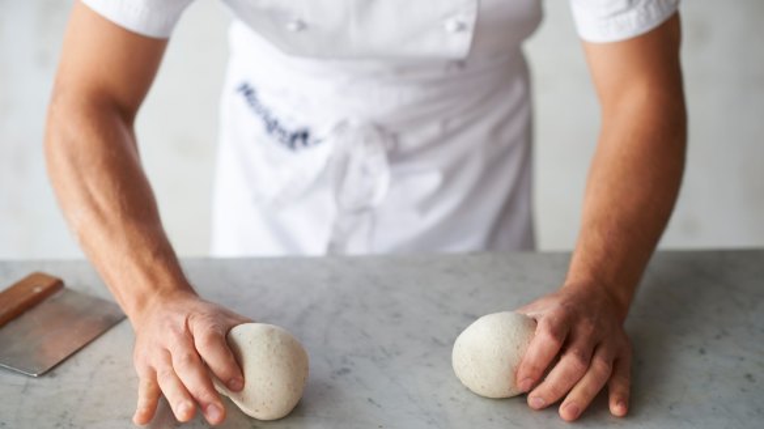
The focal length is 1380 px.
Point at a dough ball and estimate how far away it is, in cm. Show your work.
Location: (267, 370)
Edge pixels: (260, 323), (274, 419)
Apparent size = √((274 - 260)² + (419 - 323)²) = 97 px
Physical size ≈ 10.0 cm
Depth = focal length · physical size / apparent size = 1380 · 10.0 / 97 = 142.3 cm
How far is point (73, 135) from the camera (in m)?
1.62
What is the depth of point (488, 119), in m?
1.95
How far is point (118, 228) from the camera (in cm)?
157.1
